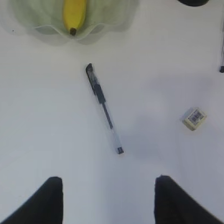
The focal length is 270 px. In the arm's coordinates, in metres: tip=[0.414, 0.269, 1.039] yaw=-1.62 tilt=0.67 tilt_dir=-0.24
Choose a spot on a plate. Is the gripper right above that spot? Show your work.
Plate: pixel (109, 22)
Where the gripper would land: (77, 202)
Gap right in the picture: about 0.044 m
Gap up in the picture: about 0.294 m
Picture right, in the arm's axes = (cos(yaw), sin(yaw)) = (cos(-1.62), sin(-1.62)) = (-0.049, -0.999)
Picture up, in the arm's axes = (-sin(yaw), cos(yaw)) = (0.999, -0.049)
Move = gap right * picture right + gap up * picture up = 0.044 * (-0.049, -0.999) + 0.294 * (0.999, -0.049) = (0.292, -0.058) m
Target = tip + move = (0.414, 0.269) + (0.292, -0.058) = (0.706, 0.211) m
Length of the move = sqrt(0.292^2 + (-0.058)^2) = 0.298 m
Lined up (within 0.02 m)? 0.298 >= 0.02, so no
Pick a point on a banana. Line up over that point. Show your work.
Banana: pixel (73, 13)
Where the gripper would land: (77, 202)
Gap right in the picture: about -0.018 m
Gap up in the picture: about 0.273 m
Picture right, in the arm's axes = (cos(yaw), sin(yaw)) = (cos(-1.62), sin(-1.62)) = (-0.049, -0.999)
Picture up, in the arm's axes = (-sin(yaw), cos(yaw)) = (0.999, -0.049)
Move = gap right * picture right + gap up * picture up = -0.018 * (-0.049, -0.999) + 0.273 * (0.999, -0.049) = (0.274, 0.005) m
Target = tip + move = (0.414, 0.269) + (0.274, 0.005) = (0.688, 0.274) m
Length of the move = sqrt(0.274^2 + 0.005^2) = 0.274 m
Lined up before moving (within 0.02 m)? 0.274 >= 0.02, so no
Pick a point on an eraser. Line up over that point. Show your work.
Eraser: pixel (194, 117)
Where the gripper would land: (77, 202)
Gap right in the picture: about 0.175 m
Gap up in the picture: about 0.129 m
Picture right, in the arm's axes = (cos(yaw), sin(yaw)) = (cos(-1.62), sin(-1.62)) = (-0.049, -0.999)
Picture up, in the arm's axes = (-sin(yaw), cos(yaw)) = (0.999, -0.049)
Move = gap right * picture right + gap up * picture up = 0.175 * (-0.049, -0.999) + 0.129 * (0.999, -0.049) = (0.120, -0.181) m
Target = tip + move = (0.414, 0.269) + (0.120, -0.181) = (0.534, 0.088) m
Length of the move = sqrt(0.120^2 + (-0.181)^2) = 0.217 m
Lined up before moving (within 0.02 m)? 0.217 >= 0.02, so no
